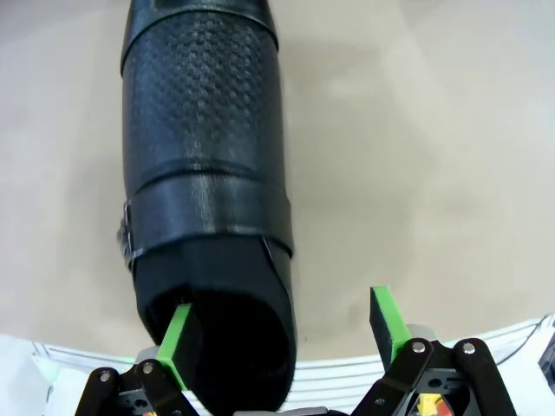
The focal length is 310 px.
Query: Tell me the distance from the viewpoint to point (x=107, y=185). Give it in centimeters.
Result: roughly 18.7 centimeters
Query: the depth at point (x=84, y=126), in centimeters?
Result: roughly 17.2 centimeters
Query: Point (x=107, y=185) is how far from point (x=91, y=134), in centimeters?
Result: roughly 3.6 centimeters
